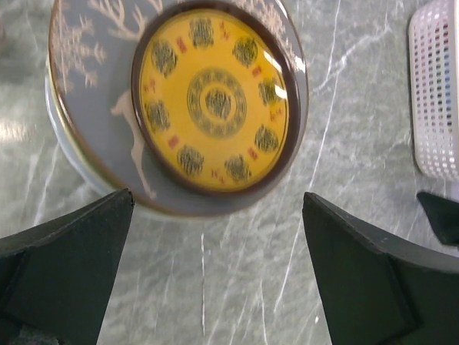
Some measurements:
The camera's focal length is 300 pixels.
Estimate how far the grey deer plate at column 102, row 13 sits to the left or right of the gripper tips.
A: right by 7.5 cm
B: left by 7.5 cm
B: left by 7.5 cm
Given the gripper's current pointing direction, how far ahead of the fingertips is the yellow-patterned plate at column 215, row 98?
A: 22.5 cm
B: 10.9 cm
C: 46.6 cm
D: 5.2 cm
B: 10.9 cm
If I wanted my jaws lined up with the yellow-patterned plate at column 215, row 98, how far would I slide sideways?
Left by 0.6 cm.
